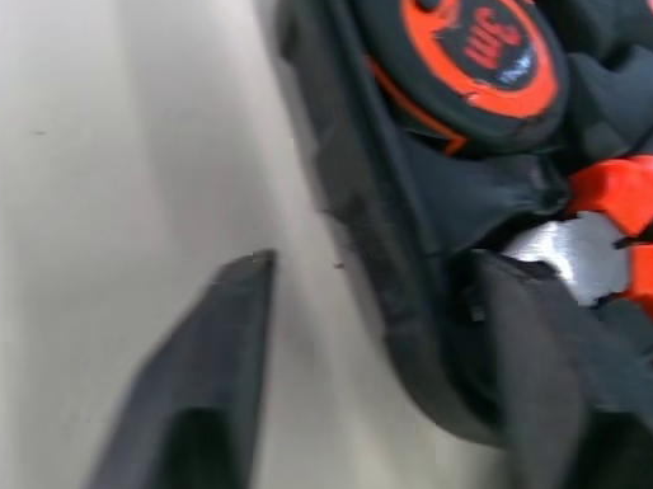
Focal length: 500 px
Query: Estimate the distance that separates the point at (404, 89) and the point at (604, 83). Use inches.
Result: 2.3 inches
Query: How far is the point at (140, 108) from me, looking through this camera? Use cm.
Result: 11.8 centimetres
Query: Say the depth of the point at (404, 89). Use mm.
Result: 103 millimetres
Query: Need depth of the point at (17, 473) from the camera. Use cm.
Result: 9.0 centimetres
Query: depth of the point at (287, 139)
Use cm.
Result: 12.7 centimetres
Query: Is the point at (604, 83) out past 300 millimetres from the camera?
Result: No
